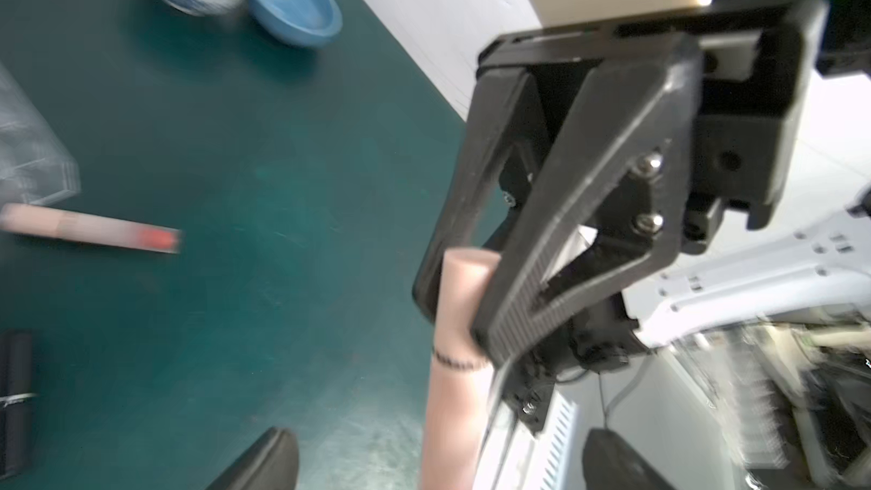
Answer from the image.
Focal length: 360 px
How much approach distance remains between the fingertips and the shorter peach-pink tube at column 463, row 370 (m)?
0.013

How far do I shift left or right to line up with the shorter peach-pink tube at column 463, row 370 (m)? Positive means right.
0.006

